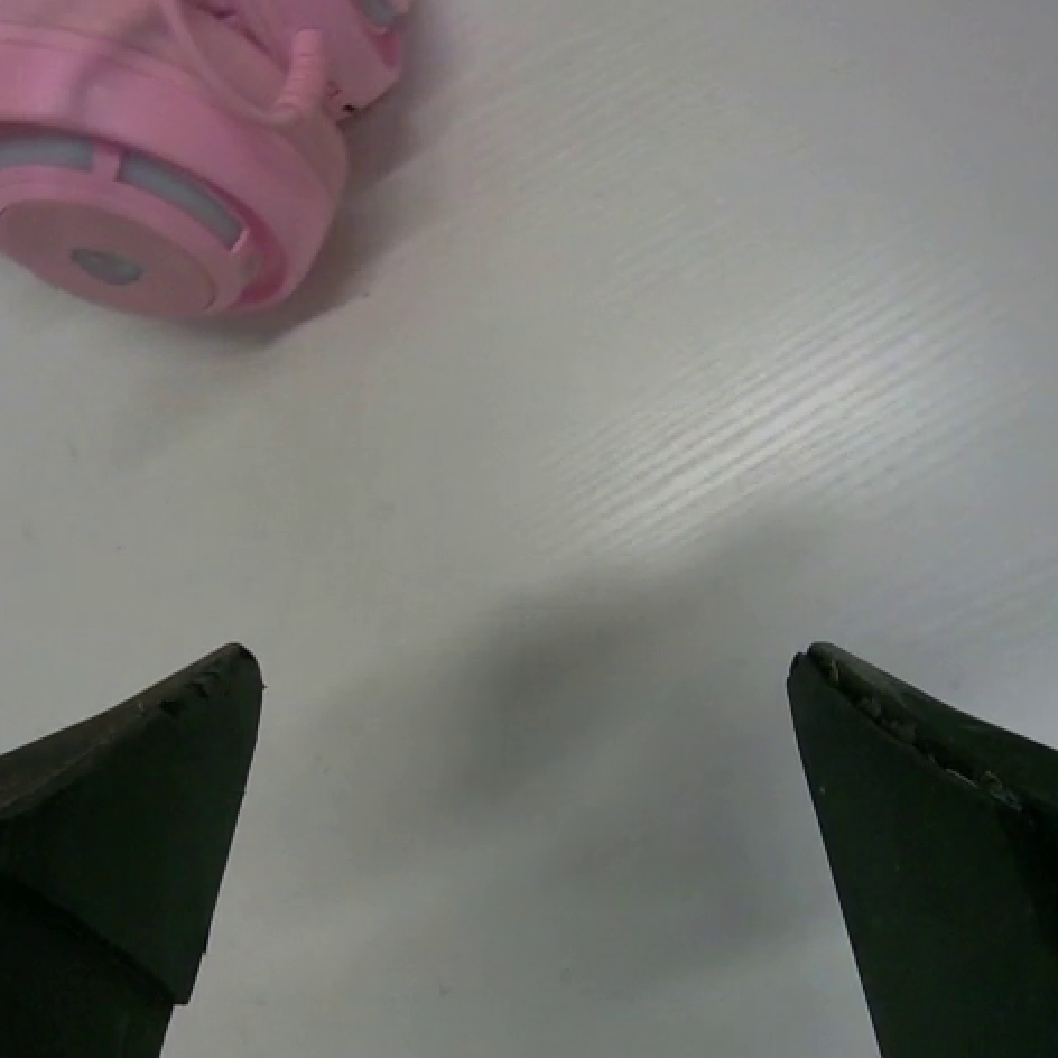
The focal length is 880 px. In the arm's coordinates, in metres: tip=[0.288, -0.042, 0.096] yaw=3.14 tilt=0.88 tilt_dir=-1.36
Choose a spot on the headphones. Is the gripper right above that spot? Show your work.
Headphones: at (133, 137)
Going straight down, the gripper lands at: (621, 609)
Offset right in the image ~ -0.090 m
Offset up in the image ~ 0.108 m
Image right, in the arm's axes = (cos(yaw), sin(yaw)) = (cos(3.14), sin(3.14)) = (-1.000, 0.002)
Image up, in the arm's axes = (-sin(yaw), cos(yaw)) = (-0.002, -1.000)
Move = offset right * image right + offset up * image up = -0.090 * (-1.000, 0.002) + 0.108 * (-0.002, -1.000) = (0.090, -0.108) m
New position = tip + move = (0.288, -0.042) + (0.090, -0.108) = (0.378, -0.150) m
Length of the move = sqrt(0.090**2 + (-0.108)**2) = 0.141 m
Lined up (within 0.02 m)? 0.141 >= 0.02, so no
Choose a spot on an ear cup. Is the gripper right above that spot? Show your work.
Ear cup: at (104, 171)
Going straight down, the gripper lands at: (621, 609)
Offset right in the image ~ -0.101 m
Offset up in the image ~ 0.104 m
Image right, in the arm's axes = (cos(yaw), sin(yaw)) = (cos(3.14), sin(3.14)) = (-1.000, 0.002)
Image up, in the arm's axes = (-sin(yaw), cos(yaw)) = (-0.002, -1.000)
Move = offset right * image right + offset up * image up = -0.101 * (-1.000, 0.002) + 0.104 * (-0.002, -1.000) = (0.101, -0.104) m
New position = tip + move = (0.288, -0.042) + (0.101, -0.104) = (0.389, -0.146) m
Length of the move = sqrt(0.101**2 + (-0.104)**2) = 0.145 m
Lined up (within 0.02 m)? 0.145 >= 0.02, so no
